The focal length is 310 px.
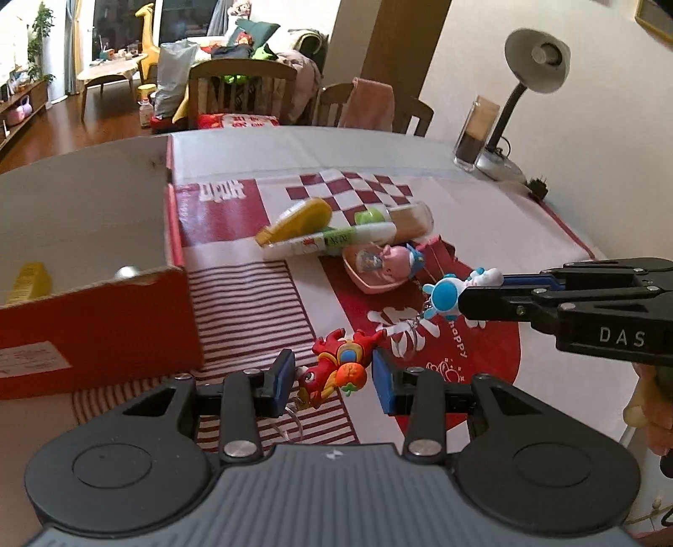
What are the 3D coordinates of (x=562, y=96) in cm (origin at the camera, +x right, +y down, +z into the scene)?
(65.8, -53.2, 60.8)

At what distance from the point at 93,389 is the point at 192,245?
185mm

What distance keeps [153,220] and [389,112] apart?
38.02 inches

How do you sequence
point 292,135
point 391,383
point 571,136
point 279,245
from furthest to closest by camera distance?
point 571,136 → point 292,135 → point 279,245 → point 391,383

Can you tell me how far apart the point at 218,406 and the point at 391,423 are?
178 millimetres

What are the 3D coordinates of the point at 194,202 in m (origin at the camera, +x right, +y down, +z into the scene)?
(-0.176, -0.100, 0.365)

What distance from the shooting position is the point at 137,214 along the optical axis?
30.7 centimetres

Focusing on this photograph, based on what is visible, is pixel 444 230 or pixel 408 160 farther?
pixel 408 160

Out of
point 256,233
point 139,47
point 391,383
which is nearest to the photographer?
point 391,383

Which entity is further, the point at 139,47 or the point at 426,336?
the point at 139,47

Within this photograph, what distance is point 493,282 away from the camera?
0.16 metres

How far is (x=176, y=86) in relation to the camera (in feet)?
5.88

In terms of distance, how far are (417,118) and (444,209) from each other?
856 millimetres

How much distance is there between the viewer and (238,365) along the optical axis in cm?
23.4

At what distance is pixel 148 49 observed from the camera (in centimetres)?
270.0

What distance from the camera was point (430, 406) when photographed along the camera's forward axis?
0.08m

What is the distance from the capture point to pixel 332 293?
0.31 metres

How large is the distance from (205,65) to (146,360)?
4.040 ft

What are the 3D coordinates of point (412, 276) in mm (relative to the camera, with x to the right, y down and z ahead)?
(80, -5, 314)

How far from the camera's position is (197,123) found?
108.7 centimetres

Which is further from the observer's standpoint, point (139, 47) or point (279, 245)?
point (139, 47)

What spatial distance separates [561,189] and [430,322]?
753 mm

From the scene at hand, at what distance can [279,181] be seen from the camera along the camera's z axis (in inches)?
17.05
